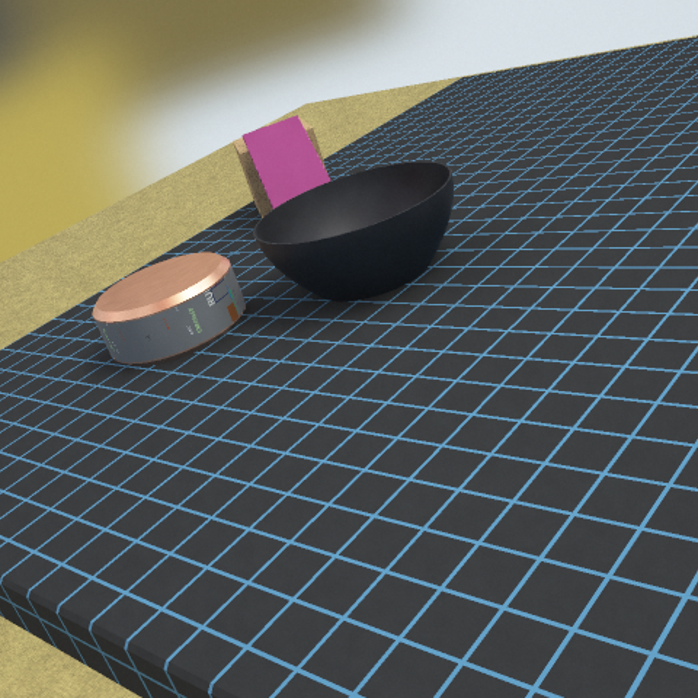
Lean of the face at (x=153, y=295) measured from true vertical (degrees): 89 deg
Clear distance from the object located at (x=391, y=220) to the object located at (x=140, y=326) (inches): 0.9 inches
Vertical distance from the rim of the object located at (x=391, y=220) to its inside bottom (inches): 1.5 inches
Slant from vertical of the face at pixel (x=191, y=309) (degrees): 0 deg
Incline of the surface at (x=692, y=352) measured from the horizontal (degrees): 0 deg
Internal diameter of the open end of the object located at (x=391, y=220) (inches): 4.5 inches
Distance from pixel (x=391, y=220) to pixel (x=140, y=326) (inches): 5.9 inches
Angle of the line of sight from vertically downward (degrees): 66 deg
